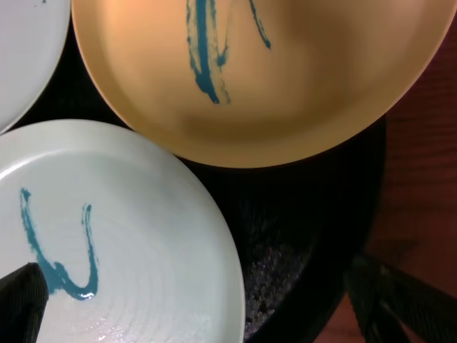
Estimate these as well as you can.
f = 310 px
Projected onto the approach axis, the distance from the fingertips to the yellow plate seen at column 286, row 86 comes to 3.7 inches.
Aiming the tool tip at the yellow plate seen at column 286, row 86 without moving forward requires 2.0 inches right and 1.7 inches up.
